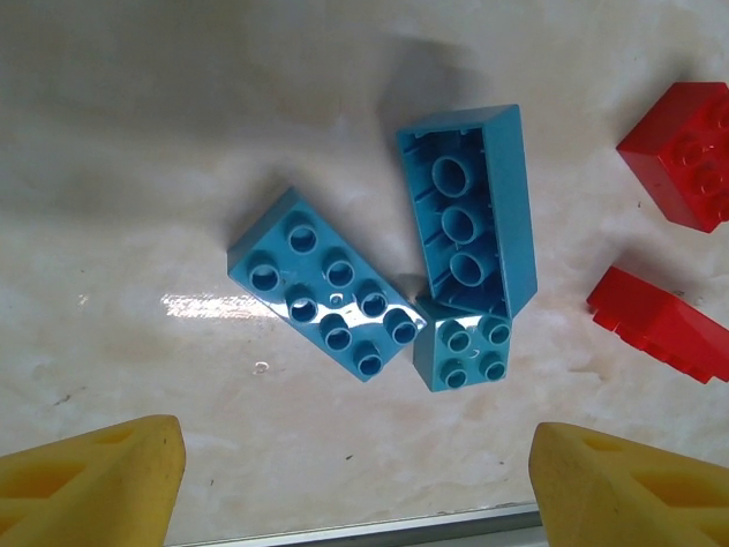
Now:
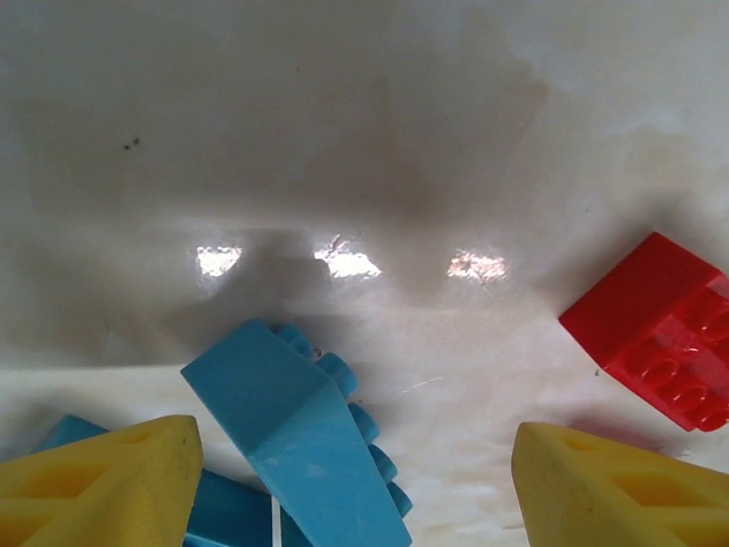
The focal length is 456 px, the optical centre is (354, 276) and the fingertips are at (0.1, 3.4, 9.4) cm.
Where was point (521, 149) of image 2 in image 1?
[600, 8]
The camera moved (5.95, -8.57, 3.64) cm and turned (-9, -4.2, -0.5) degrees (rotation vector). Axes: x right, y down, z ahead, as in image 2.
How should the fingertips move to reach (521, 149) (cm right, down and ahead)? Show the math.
Match in image 1: (600, 8)
Lens distortion: small
Corrected for the turn = (600, 8) rotated by (9, 4.2, 0.5) degrees = (682, -113)
Shift in y = -113 - 149 = -262 px
Pixels from centre = -113 - 276 = -389 px
Depth = (focal length * move down - pixels from centre * move ahead) / shift = (456 * (-8.57) - (-389) * 3.64) / (-262) = (-3907.92 - (-1415.96)) / (-262) = -2491.96 / (-262) = 9.5 cm
Right of the camera = (x - centre x) * depth / focal length = (521 - 354) * 9.5 / 456 = 3.5 cm
Down from the camera = (y - centre y) * depth / focal length = (149 - 276) * 9.5 / 456 = -2.6 cm
From the fingertips = (right, down, depth) - fingertips = (3.5, -2.6, 9.5) - (0.1, 3.4, 9.4) = (3.4, -6.0, 0.1) cm
Would the fingertips close on that exact spot? no
